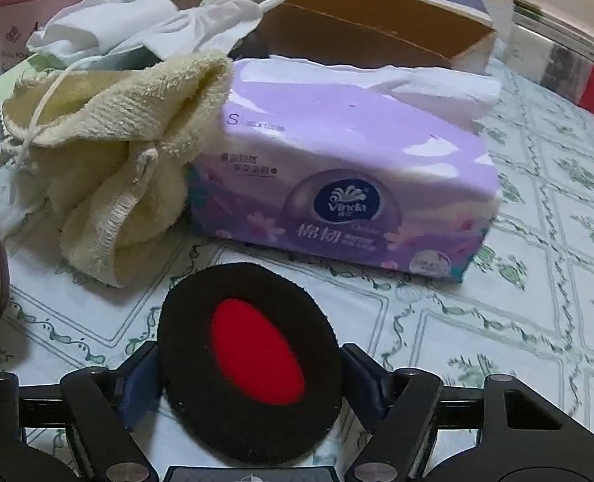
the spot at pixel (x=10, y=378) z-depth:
0.074 metres.
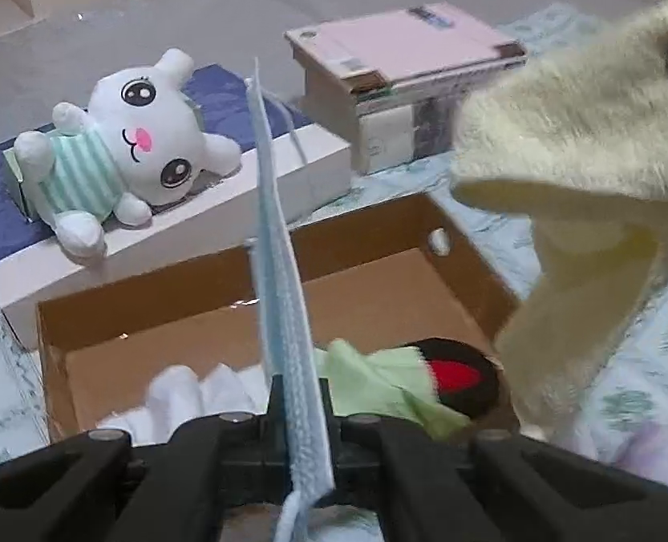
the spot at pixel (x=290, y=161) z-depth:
0.544 metres.
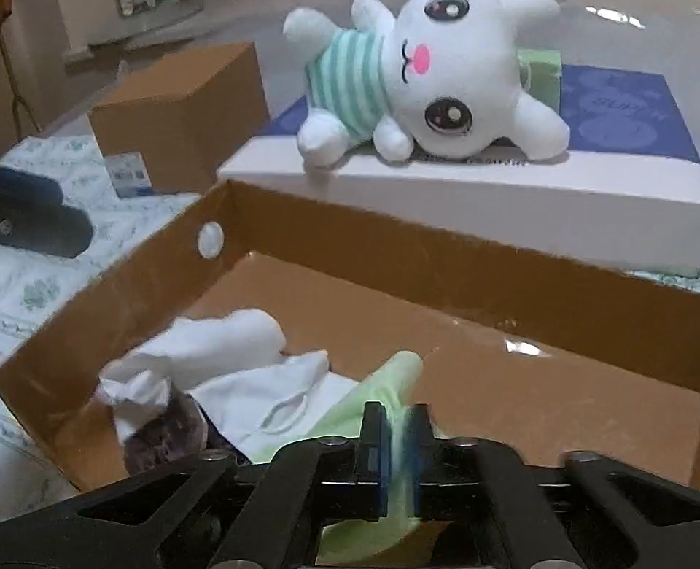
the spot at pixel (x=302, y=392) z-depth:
0.270 metres.
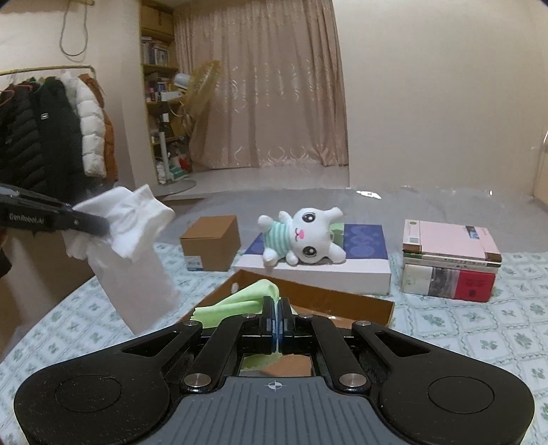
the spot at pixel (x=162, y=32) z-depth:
1.715 metres.
